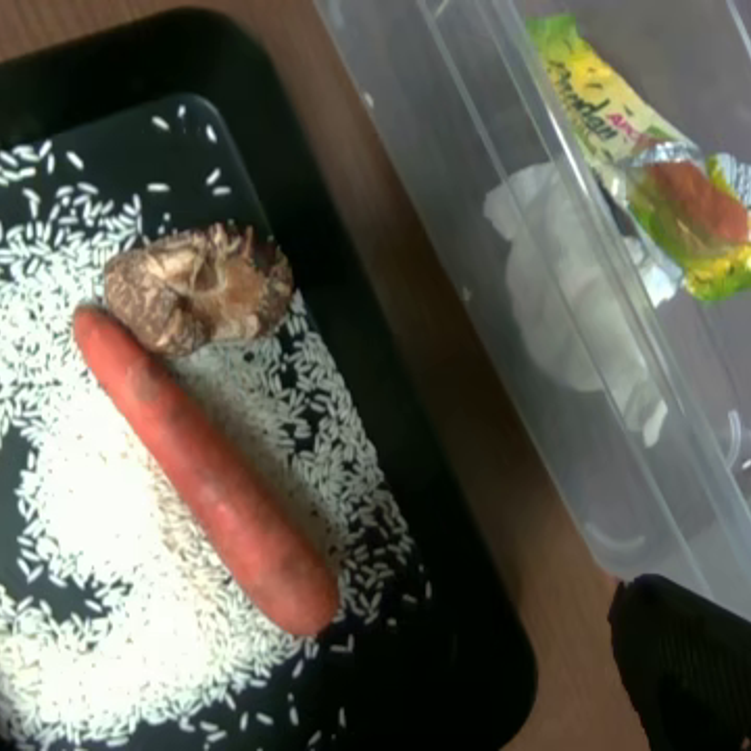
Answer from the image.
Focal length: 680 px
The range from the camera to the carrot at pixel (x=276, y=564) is 22 centimetres.
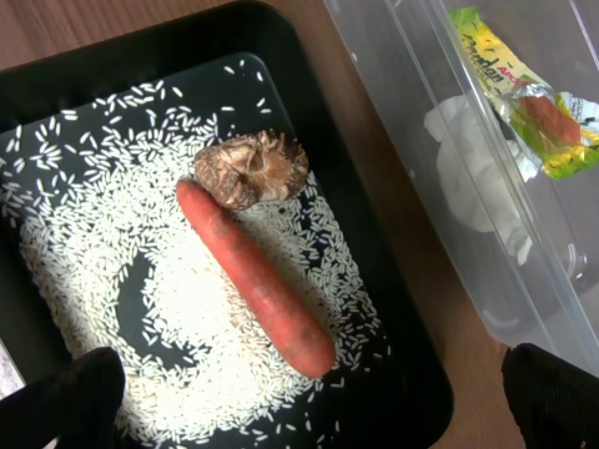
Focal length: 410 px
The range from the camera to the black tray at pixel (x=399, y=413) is 27 centimetres.
